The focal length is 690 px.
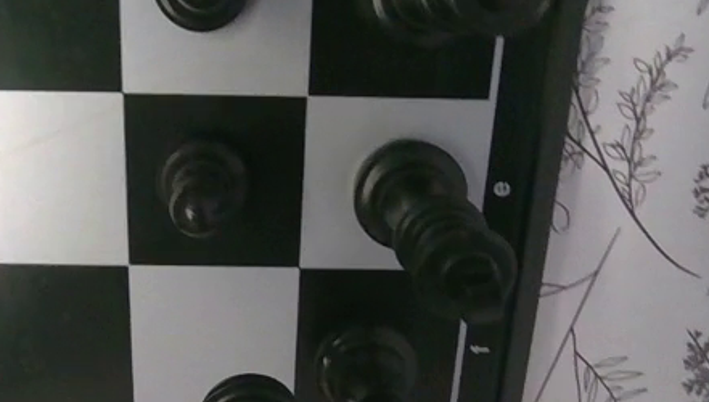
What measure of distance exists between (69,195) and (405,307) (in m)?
0.07

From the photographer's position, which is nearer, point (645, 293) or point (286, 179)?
point (286, 179)

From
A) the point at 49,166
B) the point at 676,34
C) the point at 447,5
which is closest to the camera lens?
the point at 447,5

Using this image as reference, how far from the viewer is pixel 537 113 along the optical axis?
0.13 m

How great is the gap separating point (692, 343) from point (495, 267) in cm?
9.7

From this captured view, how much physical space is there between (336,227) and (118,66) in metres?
0.05

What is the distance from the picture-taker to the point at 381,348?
132 millimetres

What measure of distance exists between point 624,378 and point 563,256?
0.04 metres

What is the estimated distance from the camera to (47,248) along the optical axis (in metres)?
0.12

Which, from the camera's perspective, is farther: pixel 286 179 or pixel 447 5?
pixel 286 179

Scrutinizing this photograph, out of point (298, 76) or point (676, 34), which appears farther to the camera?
point (676, 34)

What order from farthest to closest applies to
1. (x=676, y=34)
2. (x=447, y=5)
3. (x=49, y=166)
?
(x=676, y=34) > (x=49, y=166) > (x=447, y=5)

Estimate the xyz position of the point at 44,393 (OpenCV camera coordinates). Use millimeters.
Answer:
(-61, 38, 127)

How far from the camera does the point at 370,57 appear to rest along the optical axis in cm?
11.9

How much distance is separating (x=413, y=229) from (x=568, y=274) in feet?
0.23

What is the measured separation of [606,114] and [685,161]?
2.0cm

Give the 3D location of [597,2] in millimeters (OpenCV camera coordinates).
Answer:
(45, -38, 140)

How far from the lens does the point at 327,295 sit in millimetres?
130

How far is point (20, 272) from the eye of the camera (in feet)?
0.39

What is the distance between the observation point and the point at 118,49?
112 mm

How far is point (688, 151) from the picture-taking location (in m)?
0.15

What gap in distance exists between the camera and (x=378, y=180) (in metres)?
0.12

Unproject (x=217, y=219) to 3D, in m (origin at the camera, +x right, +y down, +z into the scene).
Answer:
(-0.023, 0.003, 0.114)
